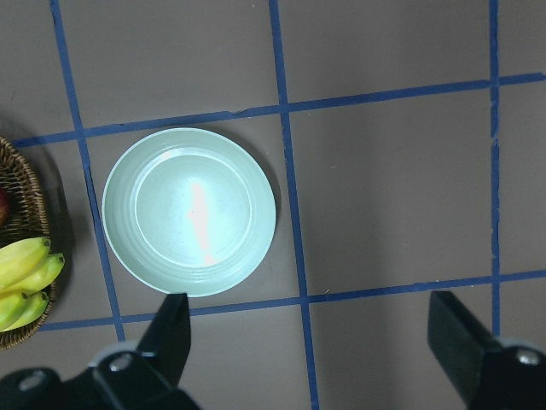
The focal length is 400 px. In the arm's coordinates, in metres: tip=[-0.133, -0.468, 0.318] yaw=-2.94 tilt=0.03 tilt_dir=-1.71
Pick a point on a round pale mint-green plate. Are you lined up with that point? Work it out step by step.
Round pale mint-green plate: at (188, 202)
Where the gripper would land: (292, 189)
Gap right in the image: about -0.122 m
Gap up in the image: about -0.013 m
Image right, in the arm's axes = (cos(yaw), sin(yaw)) = (cos(-2.94), sin(-2.94)) = (-0.980, -0.200)
Image up, in the arm's axes = (-sin(yaw), cos(yaw)) = (0.200, -0.980)
Move = gap right * image right + gap up * image up = -0.122 * (-0.980, -0.200) + (-0.013) * (0.200, -0.980) = (0.117, 0.037) m
Target = tip + move = (-0.133, -0.468) + (0.117, 0.037) = (-0.016, -0.431) m
Length of the move = sqrt(0.117^2 + 0.037^2) = 0.123 m
Lined up (within 0.02 m)? 0.123 >= 0.02, so no
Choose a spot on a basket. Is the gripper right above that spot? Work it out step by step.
Basket: at (27, 219)
Where the gripper would land: (292, 189)
Gap right in the image: about -0.316 m
Gap up in the image: about -0.030 m
Image right, in the arm's axes = (cos(yaw), sin(yaw)) = (cos(-2.94), sin(-2.94)) = (-0.980, -0.200)
Image up, in the arm's axes = (-sin(yaw), cos(yaw)) = (0.200, -0.980)
Move = gap right * image right + gap up * image up = -0.316 * (-0.980, -0.200) + (-0.030) * (0.200, -0.980) = (0.304, 0.093) m
Target = tip + move = (-0.133, -0.468) + (0.304, 0.093) = (0.171, -0.375) m
Length of the move = sqrt(0.304^2 + 0.093^2) = 0.318 m
Lined up (within 0.02 m)? 0.318 >= 0.02, so no
